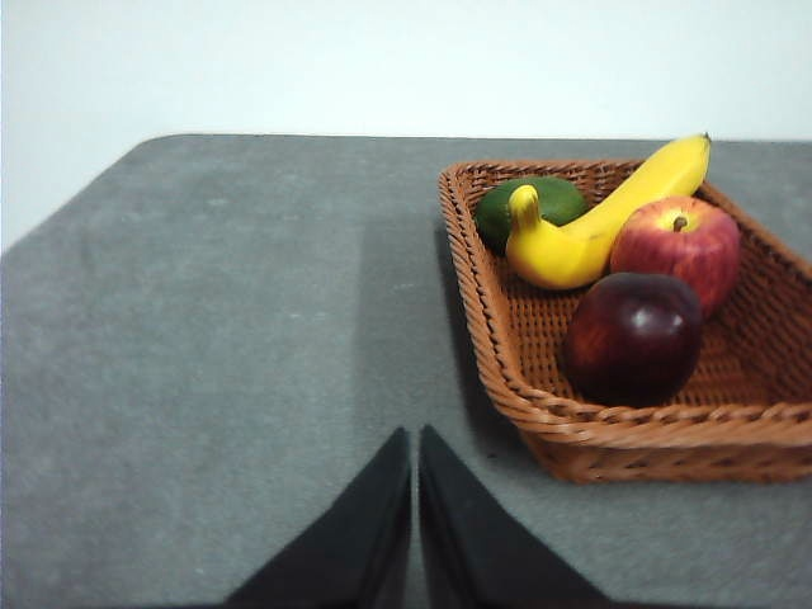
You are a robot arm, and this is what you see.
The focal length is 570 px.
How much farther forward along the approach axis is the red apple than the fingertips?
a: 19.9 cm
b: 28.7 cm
a: 19.9 cm
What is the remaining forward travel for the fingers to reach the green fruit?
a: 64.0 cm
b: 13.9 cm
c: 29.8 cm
c: 29.8 cm
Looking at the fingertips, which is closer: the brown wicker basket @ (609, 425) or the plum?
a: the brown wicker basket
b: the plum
a: the brown wicker basket
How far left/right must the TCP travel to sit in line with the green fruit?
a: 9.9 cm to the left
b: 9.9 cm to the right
b: 9.9 cm to the right
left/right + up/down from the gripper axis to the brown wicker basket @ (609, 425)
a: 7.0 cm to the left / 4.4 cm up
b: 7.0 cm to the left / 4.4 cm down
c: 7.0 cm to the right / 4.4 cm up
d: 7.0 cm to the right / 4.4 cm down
d: 7.0 cm to the right / 4.4 cm down
